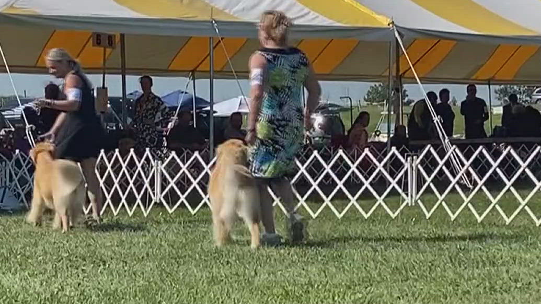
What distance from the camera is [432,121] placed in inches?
588

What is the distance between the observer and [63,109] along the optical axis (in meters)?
8.36

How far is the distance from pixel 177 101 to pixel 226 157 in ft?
62.8

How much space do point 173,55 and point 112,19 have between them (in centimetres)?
820

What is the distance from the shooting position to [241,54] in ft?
58.8

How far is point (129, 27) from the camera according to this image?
33.2ft

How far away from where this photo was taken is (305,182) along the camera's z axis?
12424mm

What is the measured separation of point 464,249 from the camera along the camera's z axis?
682 cm

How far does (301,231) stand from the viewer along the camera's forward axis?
23.7ft

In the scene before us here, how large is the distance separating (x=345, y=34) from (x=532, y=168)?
4767 millimetres

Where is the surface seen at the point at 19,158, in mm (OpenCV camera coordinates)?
(-2359, 59, 11005)

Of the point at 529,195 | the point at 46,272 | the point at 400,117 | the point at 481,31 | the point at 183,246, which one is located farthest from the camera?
the point at 400,117

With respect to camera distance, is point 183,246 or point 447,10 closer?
point 183,246

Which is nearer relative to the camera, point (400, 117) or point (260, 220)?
point (260, 220)

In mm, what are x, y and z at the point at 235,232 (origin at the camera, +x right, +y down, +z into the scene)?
(-236, 544, 7776)

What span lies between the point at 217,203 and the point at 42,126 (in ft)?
21.3

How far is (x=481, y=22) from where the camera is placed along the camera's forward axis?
1168cm

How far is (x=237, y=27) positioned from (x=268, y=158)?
3779mm

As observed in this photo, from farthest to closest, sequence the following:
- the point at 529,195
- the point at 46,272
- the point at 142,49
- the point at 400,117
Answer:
the point at 142,49 > the point at 400,117 > the point at 529,195 > the point at 46,272

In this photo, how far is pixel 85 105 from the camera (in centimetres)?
851

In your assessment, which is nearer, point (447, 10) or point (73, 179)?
point (73, 179)

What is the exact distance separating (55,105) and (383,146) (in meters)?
6.67

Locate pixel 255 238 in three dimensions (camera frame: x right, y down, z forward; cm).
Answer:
(-9, 53, 695)
